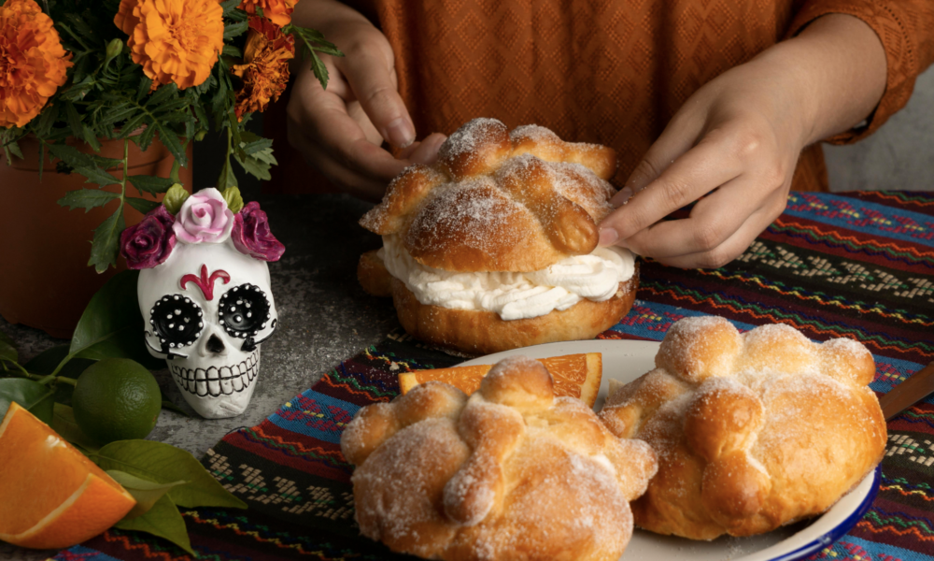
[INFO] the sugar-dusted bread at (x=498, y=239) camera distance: 52.7 cm.
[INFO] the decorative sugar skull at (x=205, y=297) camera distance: 47.3 cm.
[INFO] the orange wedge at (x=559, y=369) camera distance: 49.7 cm.
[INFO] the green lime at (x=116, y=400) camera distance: 45.4 cm.
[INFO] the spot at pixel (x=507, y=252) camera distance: 52.6 cm.
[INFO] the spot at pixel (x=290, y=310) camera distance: 60.3 cm.
